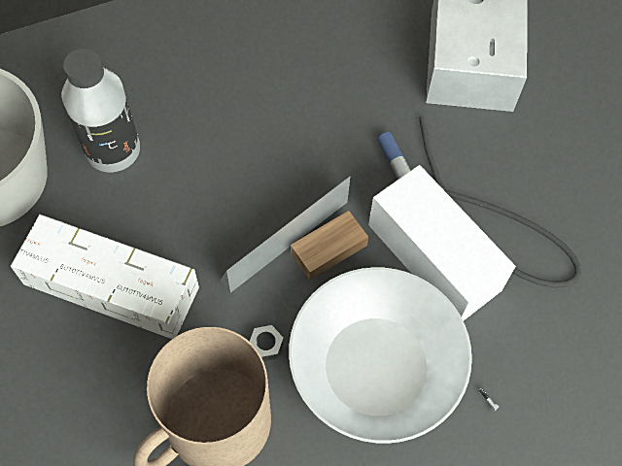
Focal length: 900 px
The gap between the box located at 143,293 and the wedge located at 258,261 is 1.9 centimetres.
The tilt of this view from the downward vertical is 25°.
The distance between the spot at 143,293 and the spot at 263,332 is 10.5 centimetres.
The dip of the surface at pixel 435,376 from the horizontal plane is 49°.
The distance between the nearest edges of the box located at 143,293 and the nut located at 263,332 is 6.1 centimetres.
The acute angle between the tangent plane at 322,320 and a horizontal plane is 52°.
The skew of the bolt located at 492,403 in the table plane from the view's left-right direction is 56°.
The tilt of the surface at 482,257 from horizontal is 0°.
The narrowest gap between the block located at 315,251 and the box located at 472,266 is 1.3 centimetres.
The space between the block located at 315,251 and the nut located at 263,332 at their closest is 5.6 centimetres.
